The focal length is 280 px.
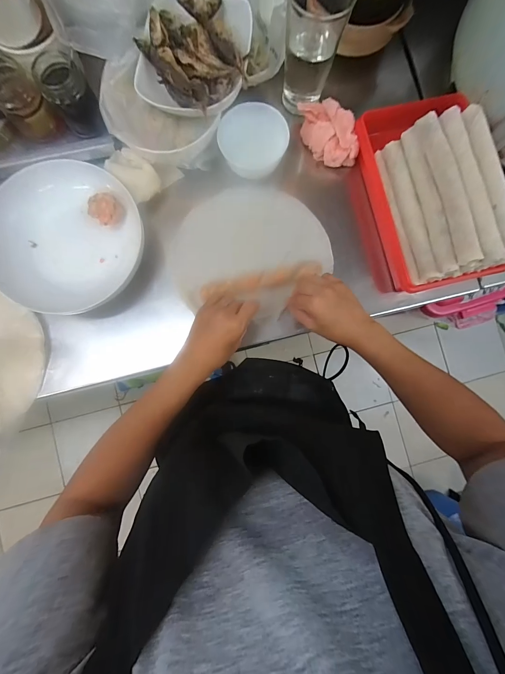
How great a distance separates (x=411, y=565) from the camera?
0.17 m

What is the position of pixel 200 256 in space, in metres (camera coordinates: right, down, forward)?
(-0.084, -0.131, 0.457)

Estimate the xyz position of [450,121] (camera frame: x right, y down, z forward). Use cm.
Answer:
(26.2, -28.6, 37.2)

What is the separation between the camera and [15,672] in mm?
166

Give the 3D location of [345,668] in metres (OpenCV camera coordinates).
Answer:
(0.046, 0.165, 0.140)

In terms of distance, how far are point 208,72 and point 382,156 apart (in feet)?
0.88

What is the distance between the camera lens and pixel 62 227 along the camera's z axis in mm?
439

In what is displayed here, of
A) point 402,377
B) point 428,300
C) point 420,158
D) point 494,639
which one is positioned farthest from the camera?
point 428,300

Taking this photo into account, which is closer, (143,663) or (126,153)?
(143,663)

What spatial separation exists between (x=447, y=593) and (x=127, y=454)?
293mm

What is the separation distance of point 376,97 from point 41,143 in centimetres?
62.1

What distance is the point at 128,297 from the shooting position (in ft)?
1.46

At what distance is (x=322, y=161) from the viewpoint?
468 mm

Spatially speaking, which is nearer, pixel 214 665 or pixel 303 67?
pixel 214 665

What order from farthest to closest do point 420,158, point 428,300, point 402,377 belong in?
point 428,300, point 420,158, point 402,377

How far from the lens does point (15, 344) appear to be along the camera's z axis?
0.41 m

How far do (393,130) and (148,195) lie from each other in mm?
377

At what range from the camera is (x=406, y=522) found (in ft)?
0.65

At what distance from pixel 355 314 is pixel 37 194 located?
0.49 metres

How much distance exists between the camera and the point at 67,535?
0.833ft

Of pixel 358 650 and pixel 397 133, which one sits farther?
pixel 397 133

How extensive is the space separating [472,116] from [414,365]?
1.108 feet

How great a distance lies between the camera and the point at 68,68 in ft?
1.29
